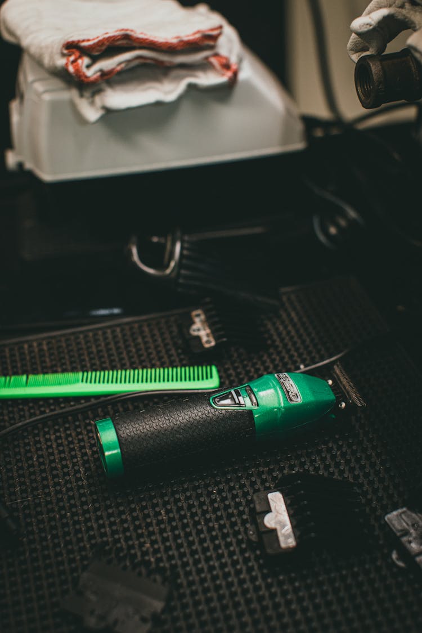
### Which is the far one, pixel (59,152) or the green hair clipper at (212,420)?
Pixel (59,152).

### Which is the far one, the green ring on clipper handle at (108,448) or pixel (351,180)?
Pixel (351,180).

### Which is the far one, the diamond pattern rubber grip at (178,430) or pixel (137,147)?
Pixel (137,147).

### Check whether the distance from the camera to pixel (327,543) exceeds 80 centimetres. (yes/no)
No.

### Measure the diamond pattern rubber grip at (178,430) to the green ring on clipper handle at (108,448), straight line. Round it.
5 centimetres.

